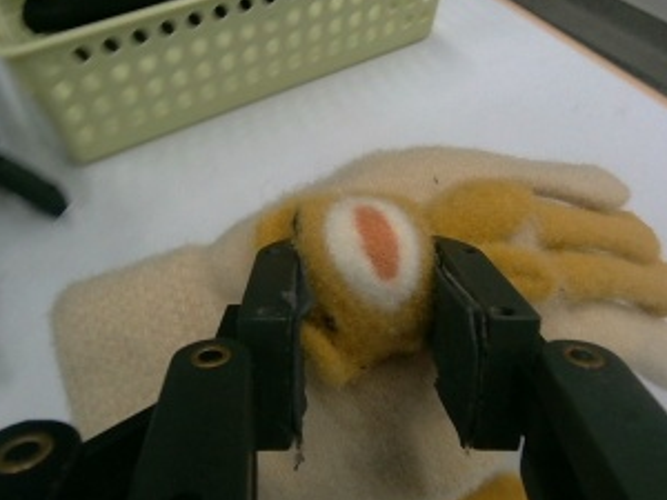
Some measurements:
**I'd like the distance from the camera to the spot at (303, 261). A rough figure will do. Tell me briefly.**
9 cm.

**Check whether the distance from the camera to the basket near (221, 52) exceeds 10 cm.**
yes

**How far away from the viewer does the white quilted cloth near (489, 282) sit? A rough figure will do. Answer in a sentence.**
There isn't a white quilted cloth in this view.

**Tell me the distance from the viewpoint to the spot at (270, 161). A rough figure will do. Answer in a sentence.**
The depth is 29 cm.

